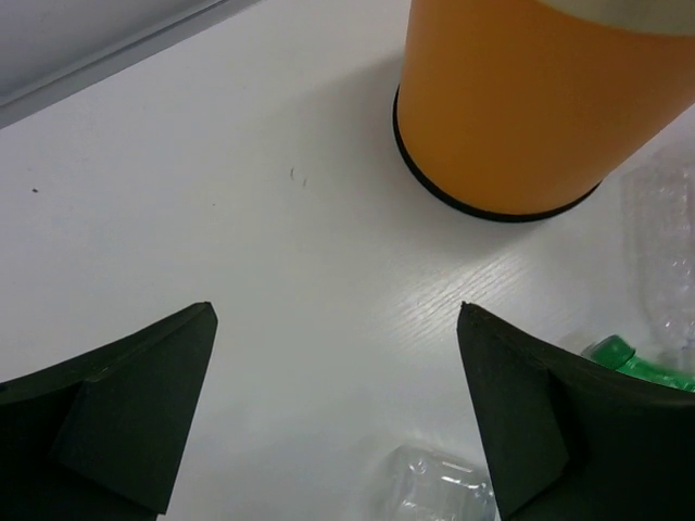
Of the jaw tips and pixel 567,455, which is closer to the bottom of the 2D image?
Pixel 567,455 is nearer the bottom of the 2D image than the jaw tips.

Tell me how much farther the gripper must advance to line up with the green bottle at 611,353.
Estimated 8.3 cm.

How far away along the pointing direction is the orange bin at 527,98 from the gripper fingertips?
About 15.7 cm, forward only.

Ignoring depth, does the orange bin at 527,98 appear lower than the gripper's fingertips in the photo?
No.

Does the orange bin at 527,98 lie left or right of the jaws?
Going by the photo, right.

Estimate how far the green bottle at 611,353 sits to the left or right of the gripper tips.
22.3 cm right or so.

